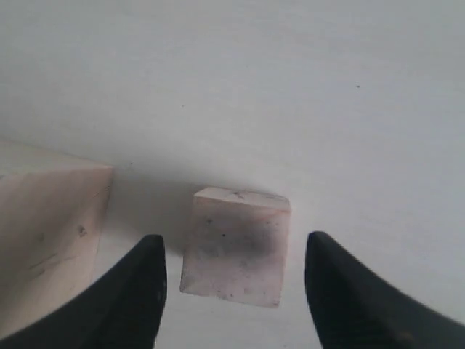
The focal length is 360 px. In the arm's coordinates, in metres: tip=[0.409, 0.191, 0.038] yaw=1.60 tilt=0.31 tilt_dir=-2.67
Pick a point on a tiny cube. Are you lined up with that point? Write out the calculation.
Tiny cube: at (234, 251)
Where the gripper would land: (241, 242)
Offset right in the picture ≈ -0.003 m
Offset up in the picture ≈ -0.004 m
Picture right, in the arm's axes = (cos(yaw), sin(yaw)) = (cos(1.60), sin(1.60)) = (-0.029, 1.000)
Picture up, in the arm's axes = (-sin(yaw), cos(yaw)) = (-1.000, -0.029)
Move = offset right · picture right + offset up · picture up = -0.003 · (-0.029, 1.000) + (-0.004) · (-1.000, -0.029) = (0.004, -0.003) m
Goal = tip + move = (0.409, 0.191) + (0.004, -0.003) = (0.413, 0.188) m
Distance to move = √(0.004² + (-0.003)²) = 0.005 m
Lined up (within 0.02 m)? 0.005 < 0.02, so yes
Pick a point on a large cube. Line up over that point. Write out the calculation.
Large cube: at (43, 233)
Where the gripper would land: (241, 242)
Offset right in the picture ≈ -0.080 m
Offset up in the picture ≈ 0.000 m
Picture right, in the arm's axes = (cos(yaw), sin(yaw)) = (cos(1.60), sin(1.60)) = (-0.029, 1.000)
Picture up, in the arm's axes = (-sin(yaw), cos(yaw)) = (-1.000, -0.029)
Move = offset right · picture right + offset up · picture up = -0.080 · (-0.029, 1.000) + 0.000 · (-1.000, -0.029) = (0.002, -0.080) m
Goal = tip + move = (0.409, 0.191) + (0.002, -0.080) = (0.411, 0.111) m
Distance to move = √(0.002² + (-0.080)²) = 0.080 m
Lined up before moving (within 0.02 m)? 0.080 ≥ 0.02, so no
